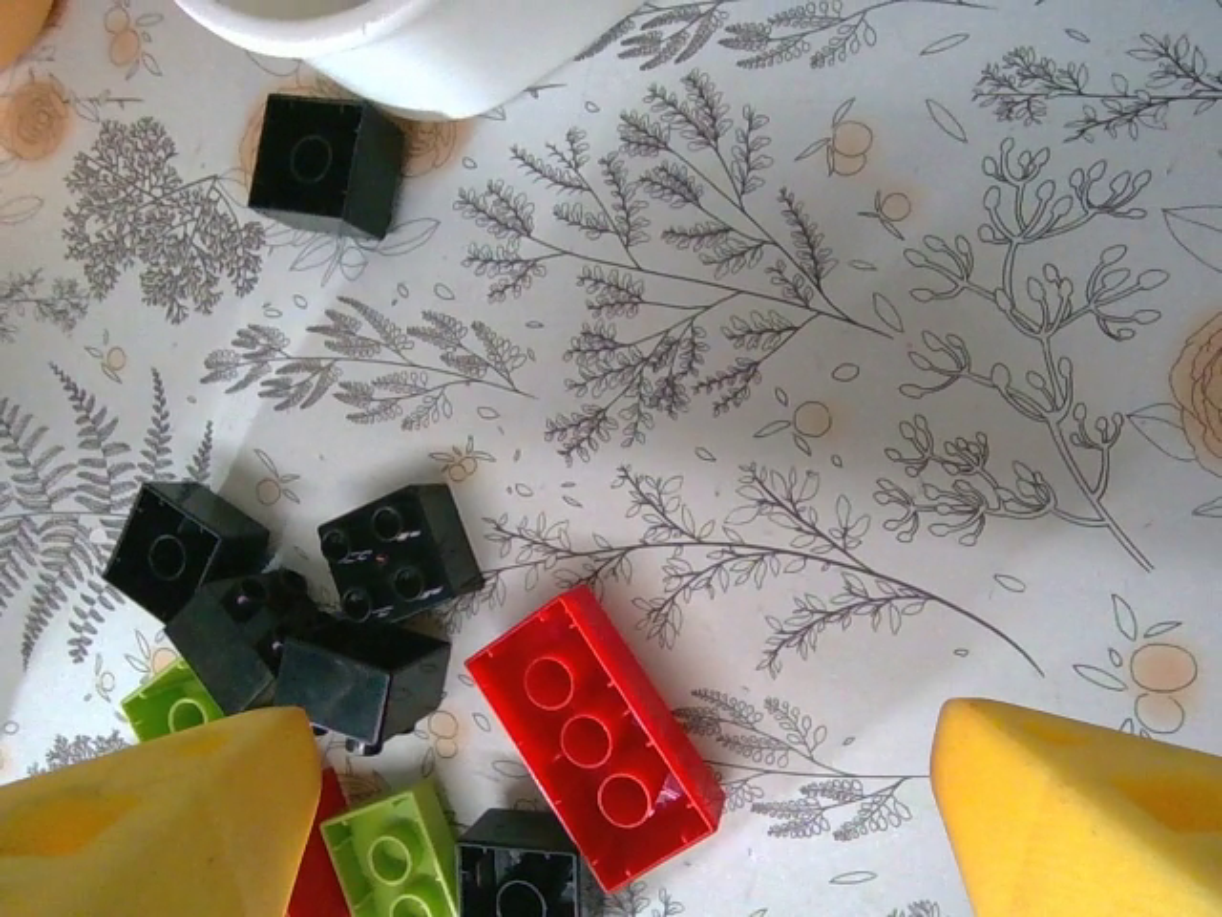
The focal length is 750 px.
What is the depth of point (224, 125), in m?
0.231
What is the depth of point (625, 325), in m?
0.197
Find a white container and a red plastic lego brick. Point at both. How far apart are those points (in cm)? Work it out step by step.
White container: at (426, 58), depth ≈ 16.3 cm
Red plastic lego brick: at (613, 763), depth ≈ 17.5 cm
Offset in the image plane ≈ 16.5 cm
Depth offset = 17.5 - 16.3 = 1.2 cm
Distance = √(offset in the image plane² + depth offset²) = √(16.5² + 1.2²) = 16.5 cm
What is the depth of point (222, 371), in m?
0.230
